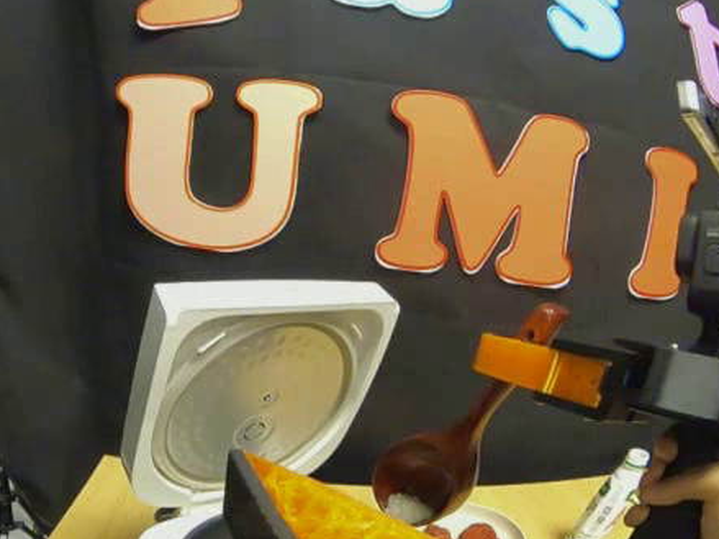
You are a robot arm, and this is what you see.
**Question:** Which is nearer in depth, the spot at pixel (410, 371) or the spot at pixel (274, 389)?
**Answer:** Of the spot at pixel (410, 371) and the spot at pixel (274, 389), the one in front from the camera's view is the spot at pixel (274, 389).

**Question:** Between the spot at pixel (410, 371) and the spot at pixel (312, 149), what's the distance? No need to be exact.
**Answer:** The distance separating the spot at pixel (410, 371) and the spot at pixel (312, 149) is roughly 429 millimetres.

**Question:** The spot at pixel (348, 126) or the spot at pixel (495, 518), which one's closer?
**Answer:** Of the spot at pixel (495, 518) and the spot at pixel (348, 126), the camera is closer to the spot at pixel (495, 518).

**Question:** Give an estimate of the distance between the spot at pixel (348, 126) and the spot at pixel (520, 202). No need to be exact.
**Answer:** The real-world distance between the spot at pixel (348, 126) and the spot at pixel (520, 202) is approximately 314 millimetres.

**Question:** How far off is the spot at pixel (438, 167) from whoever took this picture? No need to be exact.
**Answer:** The spot at pixel (438, 167) appears at a camera distance of 822 millimetres.

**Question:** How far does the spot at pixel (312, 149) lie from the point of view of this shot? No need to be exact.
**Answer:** The distance from the camera to the spot at pixel (312, 149) is 812 millimetres.

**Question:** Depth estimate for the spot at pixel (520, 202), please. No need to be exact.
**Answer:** From where the picture was taken, the spot at pixel (520, 202) is about 839 millimetres away.

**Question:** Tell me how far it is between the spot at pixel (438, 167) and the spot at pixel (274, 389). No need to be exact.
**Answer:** Going straight from the spot at pixel (438, 167) to the spot at pixel (274, 389) covers 522 millimetres.

